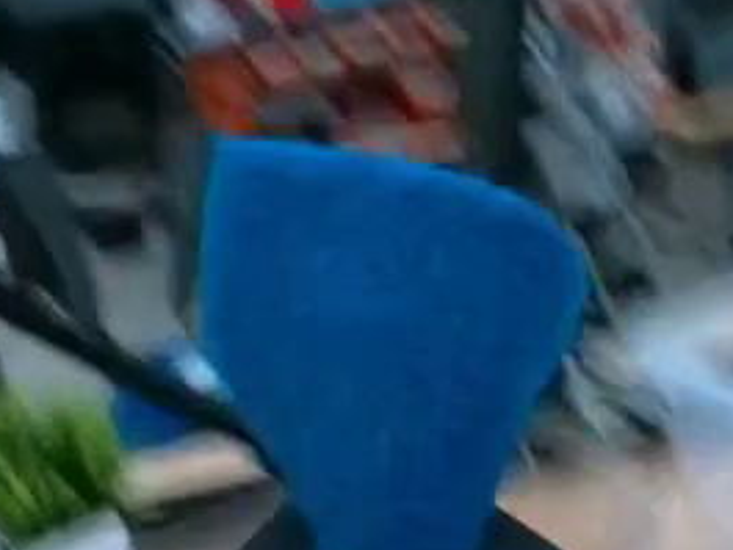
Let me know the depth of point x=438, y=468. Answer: That's 7.7 centimeters.
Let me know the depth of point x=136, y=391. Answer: That's 56.5 centimeters.
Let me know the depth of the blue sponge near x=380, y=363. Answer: That's 7.7 centimeters.
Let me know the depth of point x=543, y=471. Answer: That's 59.7 centimeters.
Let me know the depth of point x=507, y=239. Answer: That's 7.7 centimeters.
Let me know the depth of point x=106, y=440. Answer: That's 51.3 centimeters.
